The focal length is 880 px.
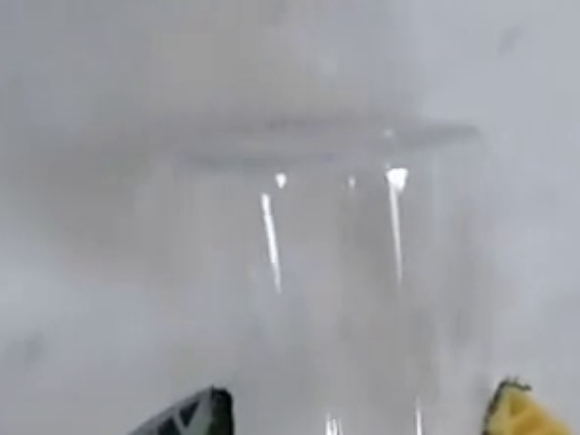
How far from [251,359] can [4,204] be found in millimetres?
48

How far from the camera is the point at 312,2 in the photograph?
13.8 centimetres

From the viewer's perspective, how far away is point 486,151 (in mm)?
143

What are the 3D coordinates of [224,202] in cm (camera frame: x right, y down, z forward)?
(-1.1, -0.2, 14.4)

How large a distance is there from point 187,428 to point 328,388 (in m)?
0.039

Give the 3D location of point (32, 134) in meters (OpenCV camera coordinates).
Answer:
(-0.041, -0.013, 0.142)

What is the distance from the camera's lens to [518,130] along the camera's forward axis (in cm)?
14.3

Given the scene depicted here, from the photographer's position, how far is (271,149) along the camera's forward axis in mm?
142

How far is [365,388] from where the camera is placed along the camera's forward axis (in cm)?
15.1

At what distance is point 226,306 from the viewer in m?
0.148

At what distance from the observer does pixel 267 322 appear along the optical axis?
0.487 feet

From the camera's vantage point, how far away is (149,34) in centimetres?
13.9

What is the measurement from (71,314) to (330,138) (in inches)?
2.07

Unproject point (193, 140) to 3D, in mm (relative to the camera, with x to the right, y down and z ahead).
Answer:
(-15, -12, 142)

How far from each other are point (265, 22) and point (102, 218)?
4.1 centimetres

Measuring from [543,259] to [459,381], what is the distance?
0.025 m

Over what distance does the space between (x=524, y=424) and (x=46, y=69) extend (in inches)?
3.50

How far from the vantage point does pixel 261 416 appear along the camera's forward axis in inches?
6.00
